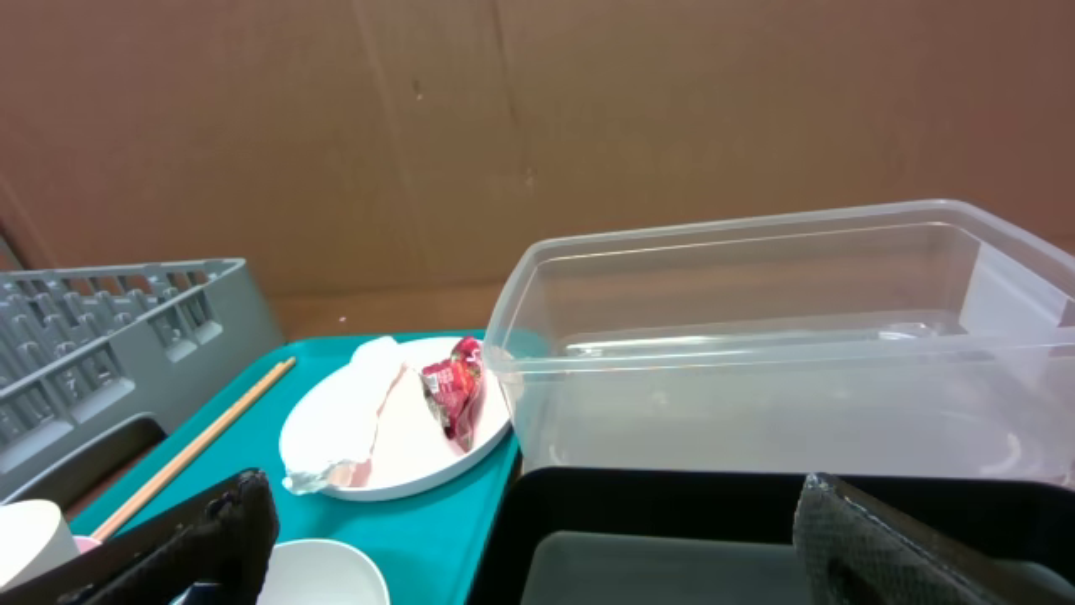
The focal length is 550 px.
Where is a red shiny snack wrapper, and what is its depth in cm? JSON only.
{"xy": [454, 380], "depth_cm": 43.5}
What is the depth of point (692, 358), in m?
0.267
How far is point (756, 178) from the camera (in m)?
0.551
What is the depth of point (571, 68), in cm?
54.1
